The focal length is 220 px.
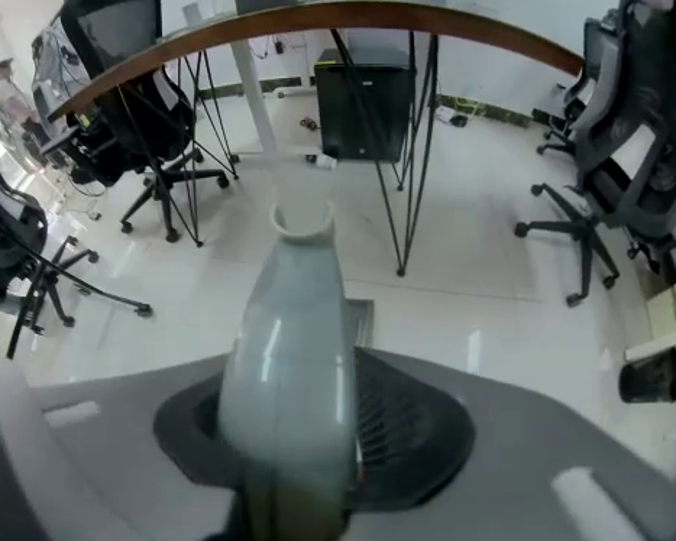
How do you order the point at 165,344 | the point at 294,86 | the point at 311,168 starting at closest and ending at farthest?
1. the point at 165,344
2. the point at 311,168
3. the point at 294,86

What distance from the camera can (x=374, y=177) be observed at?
102.6cm

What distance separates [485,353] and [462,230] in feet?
1.66

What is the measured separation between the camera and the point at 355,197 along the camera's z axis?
0.97 meters

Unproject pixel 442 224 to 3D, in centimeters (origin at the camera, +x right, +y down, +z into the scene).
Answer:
(45.9, -18.9, 90.5)

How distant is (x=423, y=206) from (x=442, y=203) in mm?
102

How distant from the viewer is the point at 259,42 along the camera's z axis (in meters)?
1.19

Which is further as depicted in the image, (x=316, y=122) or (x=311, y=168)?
(x=316, y=122)

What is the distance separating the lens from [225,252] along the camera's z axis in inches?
33.28

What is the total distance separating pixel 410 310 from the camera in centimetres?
75.6

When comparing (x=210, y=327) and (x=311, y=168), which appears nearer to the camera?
(x=210, y=327)

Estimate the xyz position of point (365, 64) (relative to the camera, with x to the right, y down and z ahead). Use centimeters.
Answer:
(13.6, -84.5, 67.3)

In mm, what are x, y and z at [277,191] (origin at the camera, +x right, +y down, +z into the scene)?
(-294, -382, 988)

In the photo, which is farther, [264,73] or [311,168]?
[264,73]

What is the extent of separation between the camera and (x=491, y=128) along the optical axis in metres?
1.28

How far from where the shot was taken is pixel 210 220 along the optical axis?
0.92m

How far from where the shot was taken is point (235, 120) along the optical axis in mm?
1336

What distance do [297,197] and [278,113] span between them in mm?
954

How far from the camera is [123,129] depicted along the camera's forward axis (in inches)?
16.87

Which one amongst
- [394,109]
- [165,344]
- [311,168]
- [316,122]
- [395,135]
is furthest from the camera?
[316,122]

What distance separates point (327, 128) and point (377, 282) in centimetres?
77.6

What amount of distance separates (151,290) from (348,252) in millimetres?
865

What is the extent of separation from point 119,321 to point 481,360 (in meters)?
1.43
